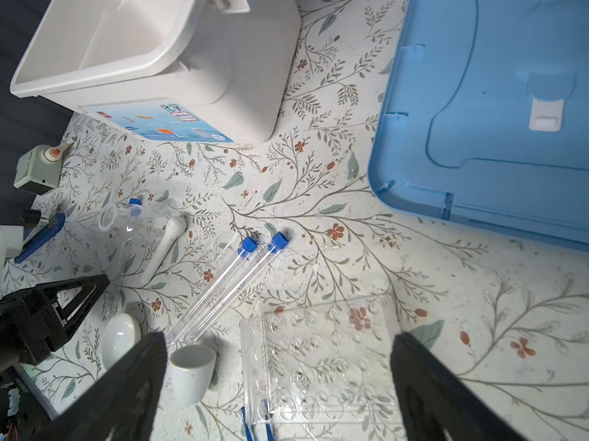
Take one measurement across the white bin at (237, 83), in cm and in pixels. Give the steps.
Physical span ≈ 34.4 cm
Edges: (32, 39), (293, 53)
Apparent span = √((293 − 32)² + (53 − 39)²) = 261 px
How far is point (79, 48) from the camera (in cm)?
39.6
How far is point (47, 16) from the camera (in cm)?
36.3
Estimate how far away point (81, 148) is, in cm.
58.0
